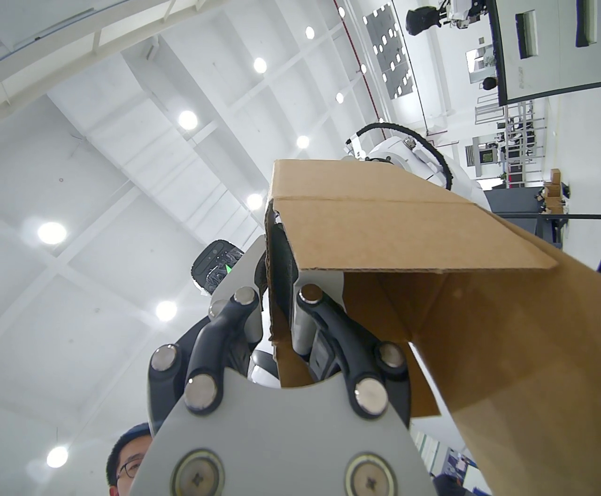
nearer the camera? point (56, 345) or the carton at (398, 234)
the carton at (398, 234)
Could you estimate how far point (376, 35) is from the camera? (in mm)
5576 mm
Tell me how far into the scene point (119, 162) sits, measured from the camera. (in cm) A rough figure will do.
293 cm
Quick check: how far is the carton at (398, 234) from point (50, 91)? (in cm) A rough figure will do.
431 cm
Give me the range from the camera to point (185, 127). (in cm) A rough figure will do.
363 cm
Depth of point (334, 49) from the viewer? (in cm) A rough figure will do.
531 cm
